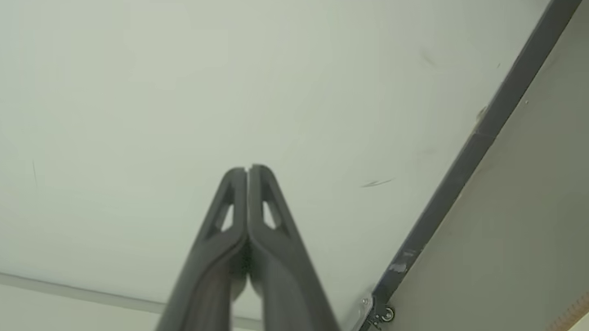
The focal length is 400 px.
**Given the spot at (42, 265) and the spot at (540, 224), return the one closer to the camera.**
The spot at (540, 224).

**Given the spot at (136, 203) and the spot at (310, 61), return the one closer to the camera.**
The spot at (310, 61).

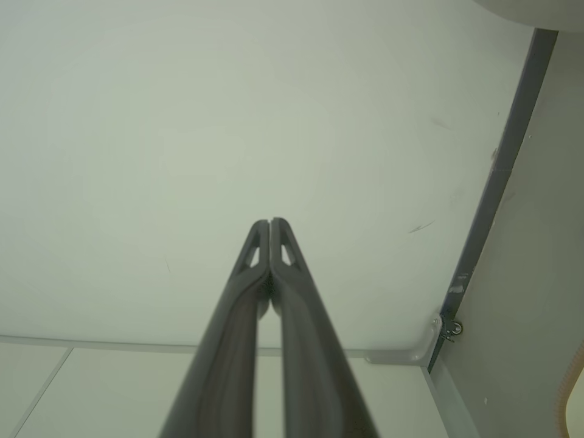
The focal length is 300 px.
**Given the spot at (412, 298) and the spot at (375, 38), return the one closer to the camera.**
The spot at (375, 38).

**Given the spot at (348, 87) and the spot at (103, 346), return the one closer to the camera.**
The spot at (348, 87).

